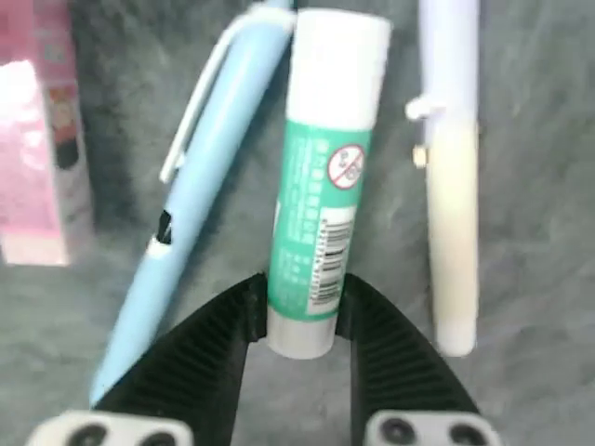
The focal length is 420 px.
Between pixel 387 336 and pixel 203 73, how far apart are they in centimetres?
7.7

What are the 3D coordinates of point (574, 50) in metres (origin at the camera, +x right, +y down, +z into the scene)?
(0.066, -0.043, 0.104)

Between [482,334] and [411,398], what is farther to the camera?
[482,334]

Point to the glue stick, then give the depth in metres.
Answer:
(325, 186), 0.094 metres

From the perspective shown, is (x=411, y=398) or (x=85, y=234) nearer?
(x=411, y=398)

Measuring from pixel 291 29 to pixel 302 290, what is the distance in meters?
0.061

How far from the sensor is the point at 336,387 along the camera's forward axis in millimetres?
146

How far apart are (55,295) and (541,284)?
14.8 cm

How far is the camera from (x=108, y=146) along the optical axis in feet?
0.351

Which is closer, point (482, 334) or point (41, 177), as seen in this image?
point (41, 177)

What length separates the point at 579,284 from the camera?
0.434 feet

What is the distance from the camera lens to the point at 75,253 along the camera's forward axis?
104 mm

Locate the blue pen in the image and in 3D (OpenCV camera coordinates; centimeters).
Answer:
[204,158], at (-2.4, -1.6, 10.1)

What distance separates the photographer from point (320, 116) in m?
0.090

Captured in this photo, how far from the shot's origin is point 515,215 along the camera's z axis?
0.398 ft

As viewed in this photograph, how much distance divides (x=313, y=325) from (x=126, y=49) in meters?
0.081

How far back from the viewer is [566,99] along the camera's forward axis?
0.109m

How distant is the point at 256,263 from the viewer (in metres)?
0.124

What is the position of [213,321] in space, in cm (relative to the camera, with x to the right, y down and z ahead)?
(-2.3, 2.4, 10.5)
